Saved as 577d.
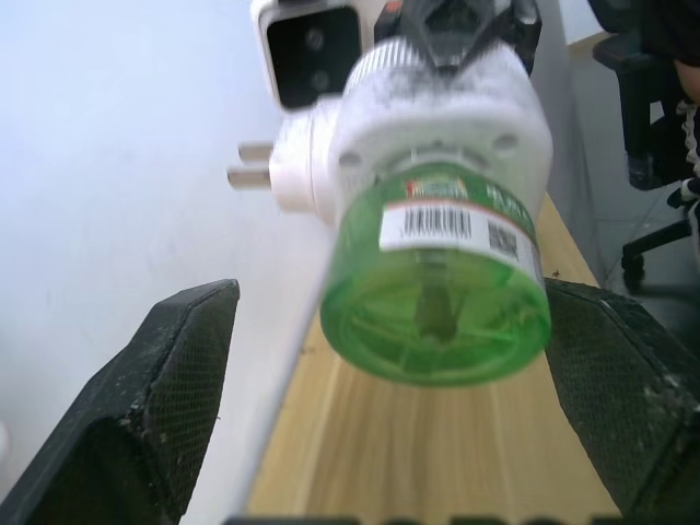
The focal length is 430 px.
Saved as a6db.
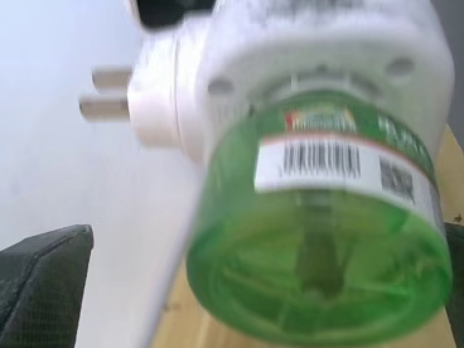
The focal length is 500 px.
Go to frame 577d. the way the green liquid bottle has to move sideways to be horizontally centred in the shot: left.
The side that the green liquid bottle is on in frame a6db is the right.
